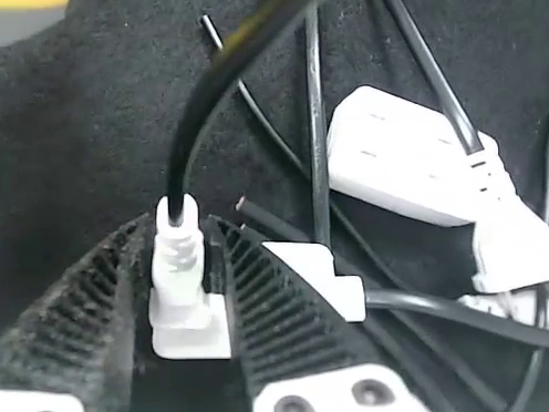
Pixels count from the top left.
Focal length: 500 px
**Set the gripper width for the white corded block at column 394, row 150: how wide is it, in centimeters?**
4.3 centimeters

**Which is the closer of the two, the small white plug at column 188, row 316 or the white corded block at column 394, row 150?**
The small white plug

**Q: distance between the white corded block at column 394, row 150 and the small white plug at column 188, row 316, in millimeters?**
75 millimeters

